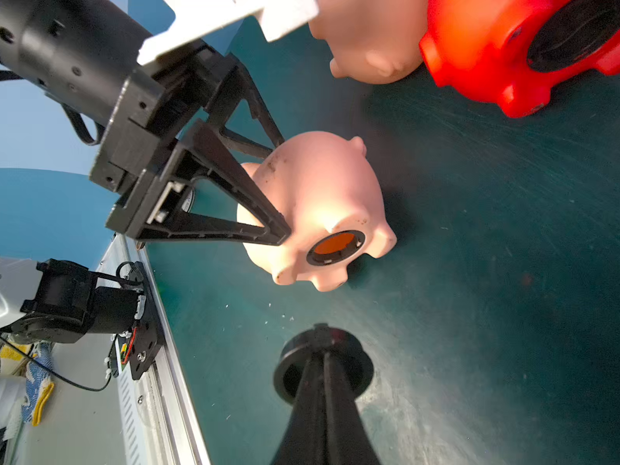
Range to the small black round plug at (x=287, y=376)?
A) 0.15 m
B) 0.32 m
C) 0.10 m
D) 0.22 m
C) 0.10 m
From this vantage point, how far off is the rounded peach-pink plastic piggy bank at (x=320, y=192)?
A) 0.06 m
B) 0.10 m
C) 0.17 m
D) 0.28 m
C) 0.17 m
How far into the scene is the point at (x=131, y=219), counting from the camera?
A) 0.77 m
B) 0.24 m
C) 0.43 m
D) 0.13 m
D) 0.13 m
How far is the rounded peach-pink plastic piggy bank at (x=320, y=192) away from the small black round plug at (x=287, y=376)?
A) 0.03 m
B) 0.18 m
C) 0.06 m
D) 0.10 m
D) 0.10 m
